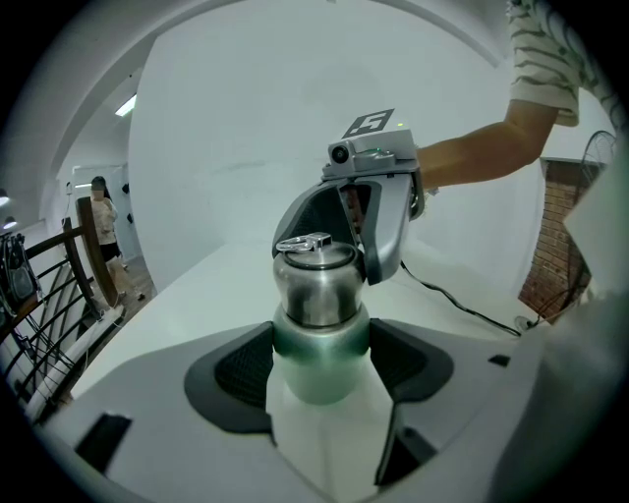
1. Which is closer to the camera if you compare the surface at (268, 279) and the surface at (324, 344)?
That would be the surface at (324, 344).
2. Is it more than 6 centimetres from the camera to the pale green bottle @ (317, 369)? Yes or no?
Yes
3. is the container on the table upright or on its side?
upright
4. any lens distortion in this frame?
yes, strong fisheye with dark corners
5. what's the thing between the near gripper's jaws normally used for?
holding drinks
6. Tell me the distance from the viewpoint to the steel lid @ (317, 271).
Estimated at 6.9 centimetres.
